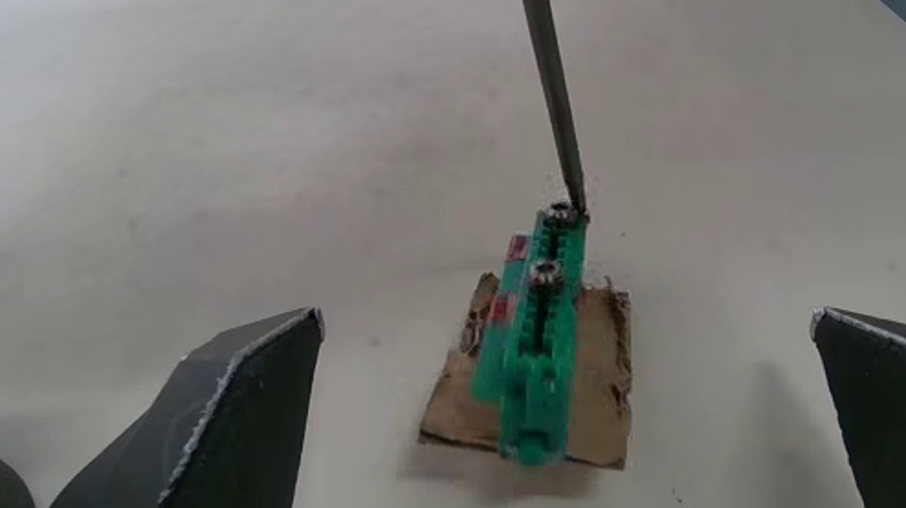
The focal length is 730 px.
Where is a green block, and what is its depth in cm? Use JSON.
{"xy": [523, 376], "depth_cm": 9.5}
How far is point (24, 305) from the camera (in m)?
0.131
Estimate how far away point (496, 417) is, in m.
0.107
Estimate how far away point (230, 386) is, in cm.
7.2
